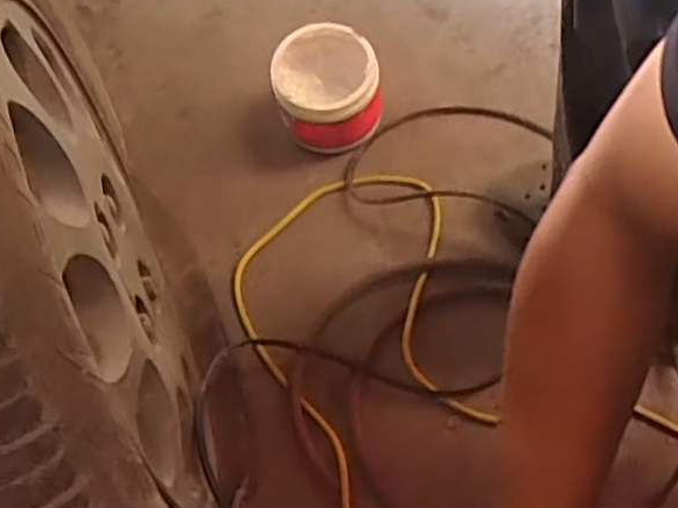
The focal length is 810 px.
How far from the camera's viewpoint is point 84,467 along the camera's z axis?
342mm

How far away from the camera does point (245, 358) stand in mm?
773

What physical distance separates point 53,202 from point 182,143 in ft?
1.376

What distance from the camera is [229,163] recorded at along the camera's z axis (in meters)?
0.859

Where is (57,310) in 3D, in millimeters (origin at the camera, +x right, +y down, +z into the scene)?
(-119, 25, 354)

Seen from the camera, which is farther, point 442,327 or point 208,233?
point 208,233

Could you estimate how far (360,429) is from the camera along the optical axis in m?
0.744

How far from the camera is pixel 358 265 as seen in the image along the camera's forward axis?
824 millimetres

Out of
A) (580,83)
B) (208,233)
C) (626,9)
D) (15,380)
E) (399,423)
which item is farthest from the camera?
(208,233)

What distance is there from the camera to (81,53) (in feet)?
2.293

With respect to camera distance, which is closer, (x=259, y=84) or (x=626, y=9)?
(x=626, y=9)

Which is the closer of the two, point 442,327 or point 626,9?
point 626,9

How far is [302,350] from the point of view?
74.6 centimetres

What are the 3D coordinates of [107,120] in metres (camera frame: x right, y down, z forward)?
(-0.200, -0.115, 0.734)

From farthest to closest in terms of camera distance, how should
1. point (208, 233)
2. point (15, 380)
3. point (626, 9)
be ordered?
point (208, 233), point (626, 9), point (15, 380)

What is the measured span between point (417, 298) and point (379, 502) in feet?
0.635

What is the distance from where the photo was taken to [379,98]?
85.7 centimetres

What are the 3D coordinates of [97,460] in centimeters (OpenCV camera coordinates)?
(-10.3, 9.0, 34.9)

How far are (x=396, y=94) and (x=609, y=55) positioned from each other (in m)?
0.338

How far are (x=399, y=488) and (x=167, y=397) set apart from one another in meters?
0.258

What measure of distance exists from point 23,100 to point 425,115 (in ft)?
1.577

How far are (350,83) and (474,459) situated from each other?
413 mm

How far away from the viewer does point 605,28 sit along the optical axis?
1.749 feet
